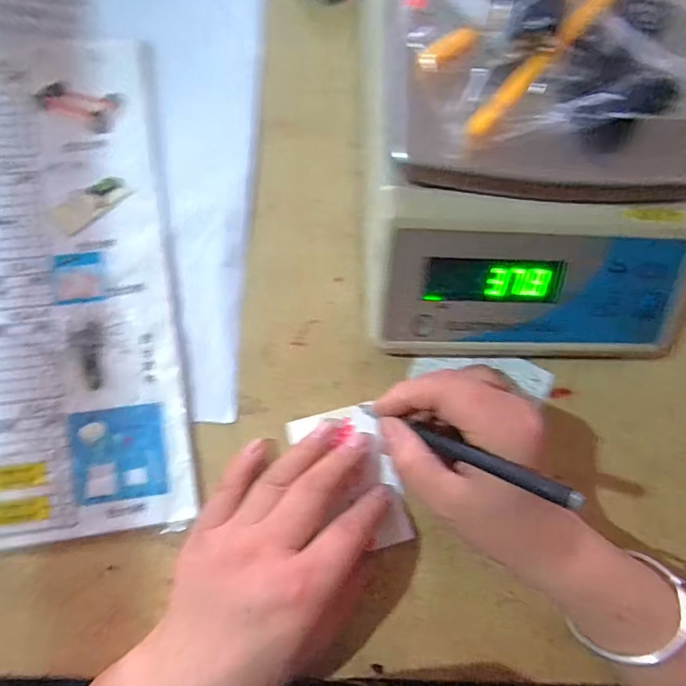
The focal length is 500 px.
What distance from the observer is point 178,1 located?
33.5 cm

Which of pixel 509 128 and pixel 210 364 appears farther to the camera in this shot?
pixel 210 364

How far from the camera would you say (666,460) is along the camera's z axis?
0.347 metres

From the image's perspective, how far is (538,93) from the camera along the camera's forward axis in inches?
10.55

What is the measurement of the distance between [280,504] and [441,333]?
0.137 metres

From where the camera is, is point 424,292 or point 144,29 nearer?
point 424,292

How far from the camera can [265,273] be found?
0.317 metres

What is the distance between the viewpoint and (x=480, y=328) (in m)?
0.308

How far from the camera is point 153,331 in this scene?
0.298 metres

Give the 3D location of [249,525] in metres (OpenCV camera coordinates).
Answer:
(-0.050, 0.098, 0.254)

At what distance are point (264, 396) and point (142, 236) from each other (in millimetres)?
122

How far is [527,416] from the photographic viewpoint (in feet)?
0.786

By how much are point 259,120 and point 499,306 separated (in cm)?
19.2

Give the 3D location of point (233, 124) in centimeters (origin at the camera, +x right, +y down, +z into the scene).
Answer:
(-7.0, -13.5, 33.0)

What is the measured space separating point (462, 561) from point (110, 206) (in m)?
0.310

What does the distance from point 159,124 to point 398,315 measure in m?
0.189

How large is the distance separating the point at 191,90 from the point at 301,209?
99 mm

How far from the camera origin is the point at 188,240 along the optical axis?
31.2cm

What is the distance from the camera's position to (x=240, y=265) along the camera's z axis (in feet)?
1.034

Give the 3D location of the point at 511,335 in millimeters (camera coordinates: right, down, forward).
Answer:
(103, -2, 312)

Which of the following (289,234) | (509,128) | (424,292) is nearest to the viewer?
(509,128)

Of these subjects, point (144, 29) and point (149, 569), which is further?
point (144, 29)

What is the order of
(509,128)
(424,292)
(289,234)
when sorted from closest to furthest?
(509,128), (424,292), (289,234)
